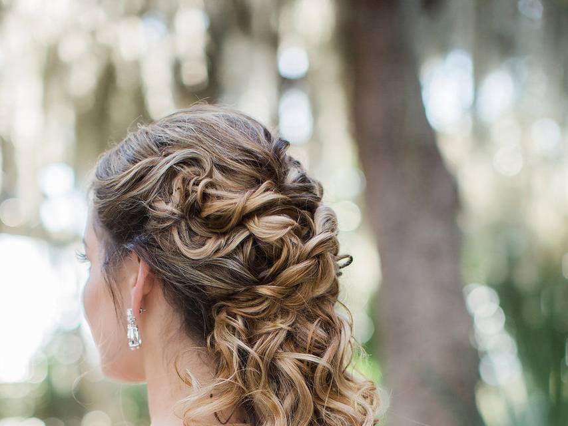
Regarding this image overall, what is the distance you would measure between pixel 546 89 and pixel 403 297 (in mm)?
1262

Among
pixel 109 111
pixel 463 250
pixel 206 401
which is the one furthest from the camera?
pixel 109 111

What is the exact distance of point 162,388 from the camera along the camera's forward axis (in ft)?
4.05

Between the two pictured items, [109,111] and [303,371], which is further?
[109,111]

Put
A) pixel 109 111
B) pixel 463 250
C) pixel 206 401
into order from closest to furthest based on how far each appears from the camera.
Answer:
pixel 206 401
pixel 463 250
pixel 109 111

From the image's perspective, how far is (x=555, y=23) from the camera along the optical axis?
3.18m

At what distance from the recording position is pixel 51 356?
4.76 metres

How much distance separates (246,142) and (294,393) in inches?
17.9

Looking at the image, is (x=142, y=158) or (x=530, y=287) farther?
(x=530, y=287)

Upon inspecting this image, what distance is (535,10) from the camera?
10.4 feet

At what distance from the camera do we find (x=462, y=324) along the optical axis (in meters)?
2.89

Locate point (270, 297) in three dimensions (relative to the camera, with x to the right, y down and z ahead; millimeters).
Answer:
(-23, 147, 1161)

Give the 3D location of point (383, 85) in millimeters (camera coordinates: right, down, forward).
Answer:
(474, -609, 3194)

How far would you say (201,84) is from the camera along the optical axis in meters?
3.70

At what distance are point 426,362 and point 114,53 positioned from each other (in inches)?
91.5

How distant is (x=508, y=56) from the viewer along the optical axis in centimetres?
323

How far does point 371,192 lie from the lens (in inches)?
124

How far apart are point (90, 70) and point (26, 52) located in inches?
13.5

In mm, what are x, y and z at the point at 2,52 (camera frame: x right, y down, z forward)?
(-1478, -846, 3560)

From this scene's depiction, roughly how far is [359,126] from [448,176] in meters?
0.49

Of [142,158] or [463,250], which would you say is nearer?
[142,158]

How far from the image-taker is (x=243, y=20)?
3.51 m

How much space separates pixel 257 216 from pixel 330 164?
9.05 feet
